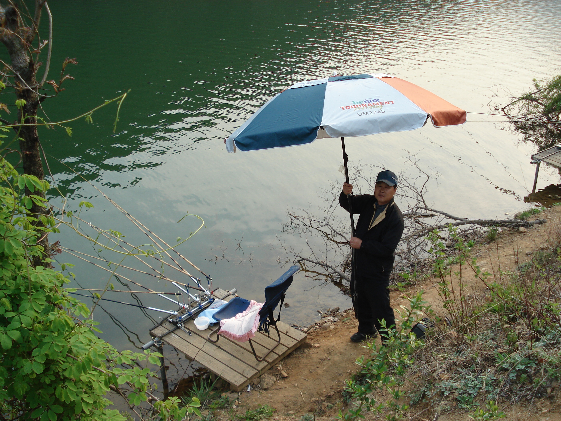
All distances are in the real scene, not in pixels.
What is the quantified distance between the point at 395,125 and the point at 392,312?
200 cm

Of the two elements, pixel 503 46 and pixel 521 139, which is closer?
pixel 521 139

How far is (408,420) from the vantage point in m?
2.95

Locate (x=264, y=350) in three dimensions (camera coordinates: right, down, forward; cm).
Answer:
(-19, 165, 481)

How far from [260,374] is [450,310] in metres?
2.15

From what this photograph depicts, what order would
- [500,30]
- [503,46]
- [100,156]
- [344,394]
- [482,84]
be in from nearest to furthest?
[344,394]
[100,156]
[482,84]
[503,46]
[500,30]

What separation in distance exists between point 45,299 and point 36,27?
89.1 inches

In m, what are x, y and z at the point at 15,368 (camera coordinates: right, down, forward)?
(-1.62, 0.97, 2.51)

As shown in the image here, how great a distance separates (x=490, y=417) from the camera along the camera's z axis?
248cm

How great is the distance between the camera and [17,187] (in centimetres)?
762

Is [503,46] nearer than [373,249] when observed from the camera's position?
No

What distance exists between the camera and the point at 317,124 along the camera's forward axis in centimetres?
362

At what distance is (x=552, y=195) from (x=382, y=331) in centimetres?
968

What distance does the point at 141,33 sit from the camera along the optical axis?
23922mm

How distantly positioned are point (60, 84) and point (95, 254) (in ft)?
17.3

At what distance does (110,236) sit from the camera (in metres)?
3.93

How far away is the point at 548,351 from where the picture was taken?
9.52 ft

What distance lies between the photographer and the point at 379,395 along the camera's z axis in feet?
12.0

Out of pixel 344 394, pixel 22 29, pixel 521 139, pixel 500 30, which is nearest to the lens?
pixel 22 29

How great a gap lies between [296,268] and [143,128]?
1050 cm

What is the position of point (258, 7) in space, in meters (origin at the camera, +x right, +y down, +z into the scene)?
(-1.86, -17.29, 34.75)

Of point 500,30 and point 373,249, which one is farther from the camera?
point 500,30

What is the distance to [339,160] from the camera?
12.0 meters
